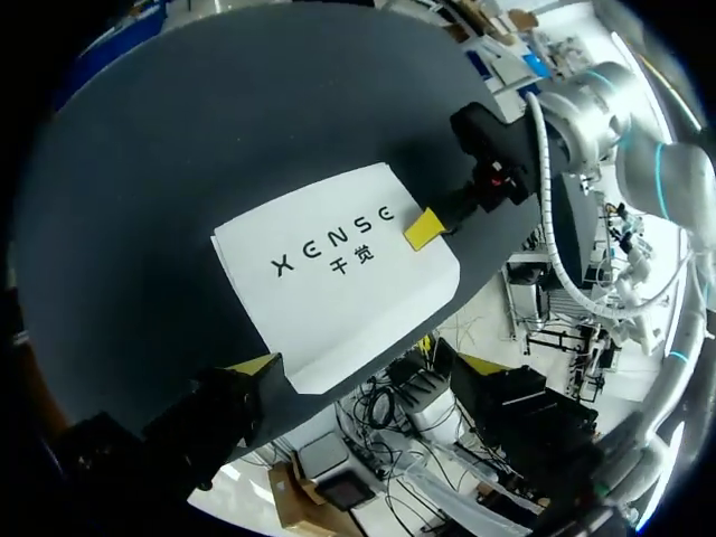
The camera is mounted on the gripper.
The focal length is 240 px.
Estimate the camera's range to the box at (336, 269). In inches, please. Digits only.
7.3
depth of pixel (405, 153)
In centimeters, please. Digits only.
30.9
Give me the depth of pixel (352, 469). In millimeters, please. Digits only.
748
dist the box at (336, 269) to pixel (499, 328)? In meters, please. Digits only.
1.838
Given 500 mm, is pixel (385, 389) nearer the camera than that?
nope
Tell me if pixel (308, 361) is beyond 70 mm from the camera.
yep
